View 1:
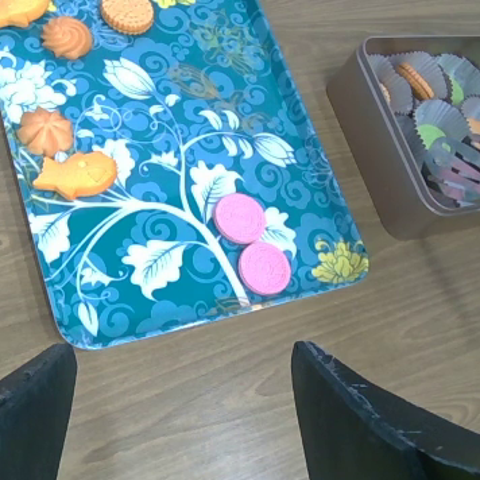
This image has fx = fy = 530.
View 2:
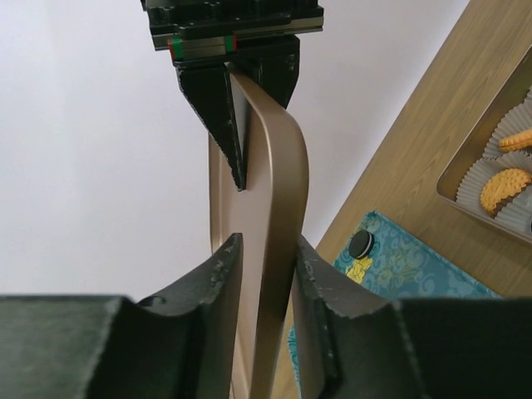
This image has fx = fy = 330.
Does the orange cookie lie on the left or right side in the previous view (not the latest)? Left.
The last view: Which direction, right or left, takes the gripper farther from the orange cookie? Left.
